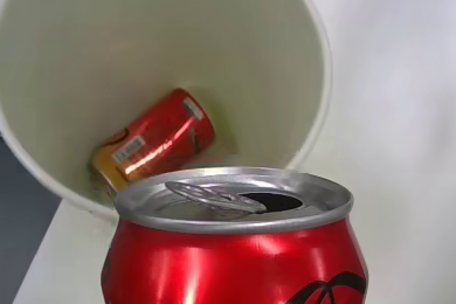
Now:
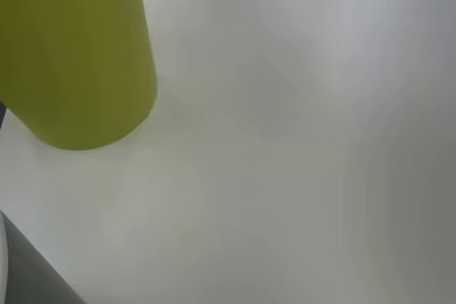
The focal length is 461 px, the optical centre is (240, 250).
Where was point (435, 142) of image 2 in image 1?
out of view
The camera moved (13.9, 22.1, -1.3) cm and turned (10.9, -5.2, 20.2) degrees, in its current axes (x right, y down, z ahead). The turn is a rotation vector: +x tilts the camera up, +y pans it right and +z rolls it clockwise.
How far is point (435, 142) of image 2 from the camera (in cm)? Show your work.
In image 1: out of view, so can't triangulate
Estimated depth ~ 48.3 cm
